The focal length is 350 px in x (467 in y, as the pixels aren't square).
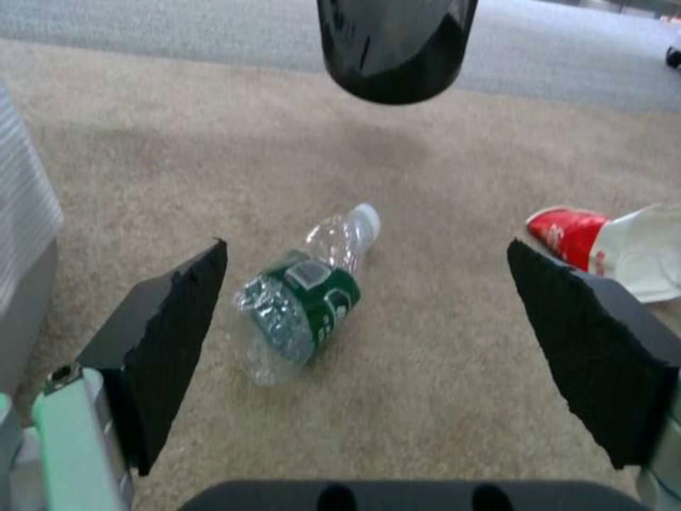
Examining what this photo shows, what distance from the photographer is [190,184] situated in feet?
1.375

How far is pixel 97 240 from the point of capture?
33.5 centimetres

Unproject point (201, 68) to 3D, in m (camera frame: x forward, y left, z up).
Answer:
(0.699, 0.279, 0.281)

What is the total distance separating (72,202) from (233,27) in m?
0.771

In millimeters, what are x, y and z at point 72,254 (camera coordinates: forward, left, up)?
(318, 246, 0)

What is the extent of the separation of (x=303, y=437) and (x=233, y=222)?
0.687 feet

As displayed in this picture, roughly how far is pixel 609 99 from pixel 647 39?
1423 millimetres

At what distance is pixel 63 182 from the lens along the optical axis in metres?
0.390

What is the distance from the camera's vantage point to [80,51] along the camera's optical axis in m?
0.675

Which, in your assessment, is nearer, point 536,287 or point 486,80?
point 536,287

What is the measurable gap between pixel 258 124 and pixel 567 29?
2.087 m

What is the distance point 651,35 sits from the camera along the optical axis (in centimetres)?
207.9

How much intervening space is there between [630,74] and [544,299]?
1694 mm

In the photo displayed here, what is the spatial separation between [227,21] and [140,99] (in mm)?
568

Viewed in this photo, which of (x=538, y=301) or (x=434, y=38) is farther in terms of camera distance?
(x=434, y=38)

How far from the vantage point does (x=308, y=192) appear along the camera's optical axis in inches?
17.34

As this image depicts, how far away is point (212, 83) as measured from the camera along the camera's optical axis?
2.135 feet

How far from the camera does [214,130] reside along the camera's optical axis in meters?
0.524

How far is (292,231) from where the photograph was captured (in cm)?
38.2

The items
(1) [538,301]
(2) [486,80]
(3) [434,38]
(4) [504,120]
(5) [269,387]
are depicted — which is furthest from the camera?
(2) [486,80]

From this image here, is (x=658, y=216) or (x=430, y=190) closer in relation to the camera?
(x=658, y=216)

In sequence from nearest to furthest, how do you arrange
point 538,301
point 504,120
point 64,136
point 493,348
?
point 538,301 → point 493,348 → point 64,136 → point 504,120

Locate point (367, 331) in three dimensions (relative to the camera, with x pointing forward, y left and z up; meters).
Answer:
(0.303, -0.023, -0.051)
